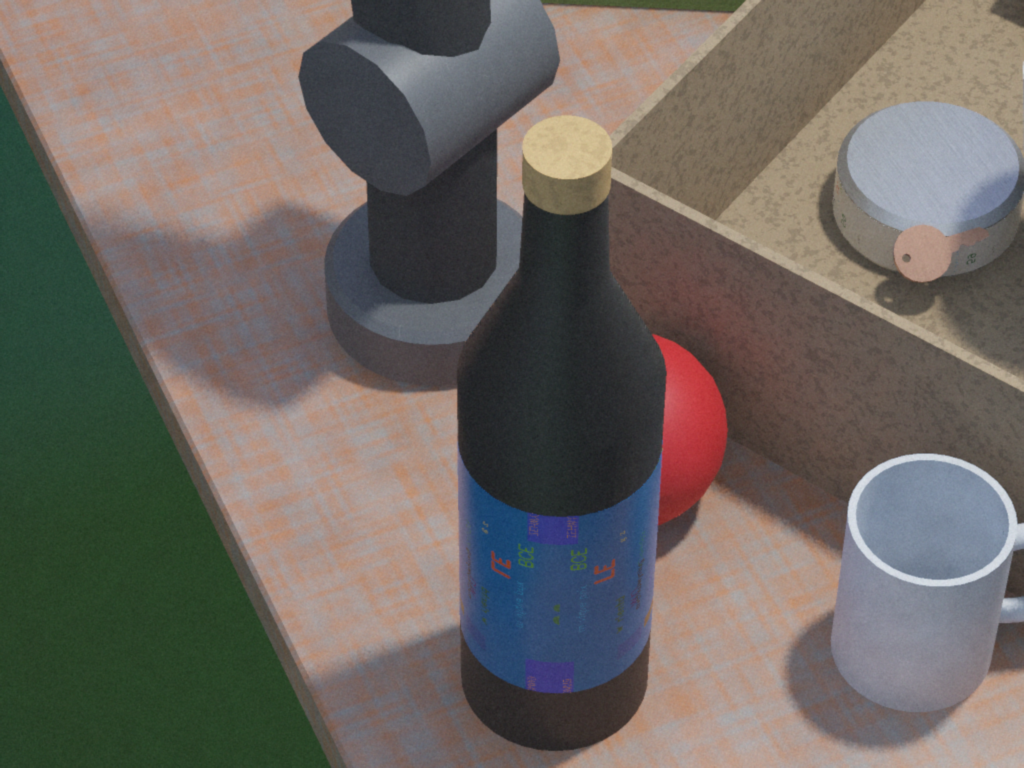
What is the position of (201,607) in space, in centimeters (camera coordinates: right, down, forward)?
(-22.6, 16.3, 232.1)

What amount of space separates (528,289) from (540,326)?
0.045 feet

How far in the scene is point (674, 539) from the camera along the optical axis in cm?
133.6

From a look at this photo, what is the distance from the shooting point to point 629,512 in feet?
3.826

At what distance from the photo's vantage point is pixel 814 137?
1.488 m

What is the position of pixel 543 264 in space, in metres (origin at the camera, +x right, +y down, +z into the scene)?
(0.011, -0.041, 1.088)

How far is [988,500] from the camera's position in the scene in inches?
49.44

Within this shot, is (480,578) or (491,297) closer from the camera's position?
(480,578)

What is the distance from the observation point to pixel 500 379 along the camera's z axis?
112.3cm

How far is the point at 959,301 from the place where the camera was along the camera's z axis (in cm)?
142.1

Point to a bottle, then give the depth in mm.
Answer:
(559,467), 1132 mm

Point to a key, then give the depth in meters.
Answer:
(930, 250), 1.400 meters

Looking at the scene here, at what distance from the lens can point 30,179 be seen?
8.542 feet

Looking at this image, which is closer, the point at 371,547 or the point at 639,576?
the point at 639,576

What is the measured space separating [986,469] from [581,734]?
0.194 m

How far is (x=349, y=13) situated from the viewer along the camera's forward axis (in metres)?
1.547

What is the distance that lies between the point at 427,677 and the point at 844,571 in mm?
175

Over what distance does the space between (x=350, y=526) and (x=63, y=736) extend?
3.143ft

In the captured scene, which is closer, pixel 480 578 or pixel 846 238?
pixel 480 578
